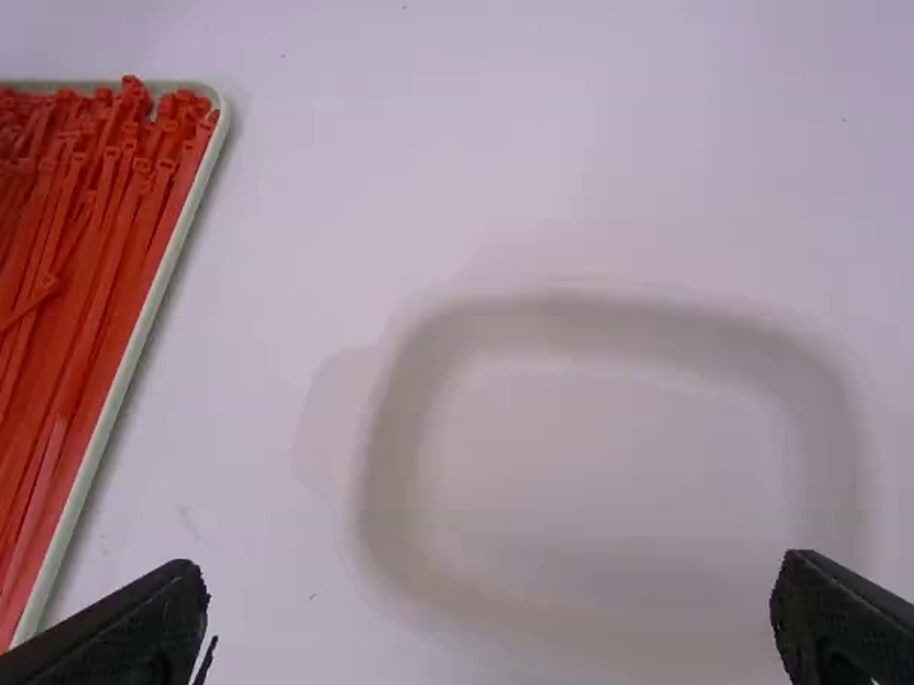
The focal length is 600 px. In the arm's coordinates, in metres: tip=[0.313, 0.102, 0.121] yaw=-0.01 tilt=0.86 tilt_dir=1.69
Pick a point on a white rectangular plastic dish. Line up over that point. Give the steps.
White rectangular plastic dish: pixel (595, 464)
Where the gripper would land: (549, 608)
Gap right in the picture: about 0.022 m
Gap up in the picture: about 0.057 m
Picture right, in the arm's axes = (cos(yaw), sin(yaw)) = (cos(-0.01), sin(-0.01)) = (1.000, -0.010)
Picture up, in the arm's axes = (-sin(yaw), cos(yaw)) = (0.010, 1.000)
Move = gap right * picture right + gap up * picture up = 0.022 * (1.000, -0.010) + 0.057 * (0.010, 1.000) = (0.023, 0.057) m
Goal = tip + move = (0.313, 0.102) + (0.023, 0.057) = (0.336, 0.159) m
Length of the move = sqrt(0.023^2 + 0.057^2) = 0.061 m
Lined up before the move (within 0.02 m)? 0.061 >= 0.02, so no
